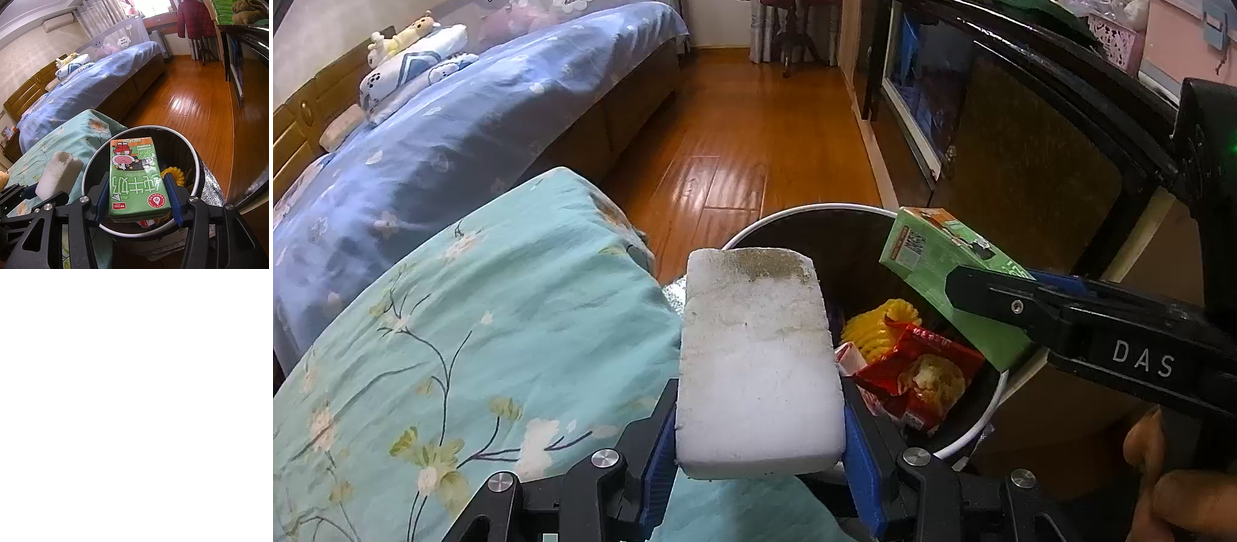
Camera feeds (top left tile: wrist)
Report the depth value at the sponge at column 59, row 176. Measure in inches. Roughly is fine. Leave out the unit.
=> 5
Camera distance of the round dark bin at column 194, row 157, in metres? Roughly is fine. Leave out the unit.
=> 0.17
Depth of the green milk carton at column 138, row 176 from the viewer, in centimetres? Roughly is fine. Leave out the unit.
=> 10
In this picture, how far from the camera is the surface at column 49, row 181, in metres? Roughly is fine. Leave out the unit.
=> 0.13
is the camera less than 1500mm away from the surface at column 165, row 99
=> Yep
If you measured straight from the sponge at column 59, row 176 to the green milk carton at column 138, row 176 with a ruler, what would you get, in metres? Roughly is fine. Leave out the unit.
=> 0.10
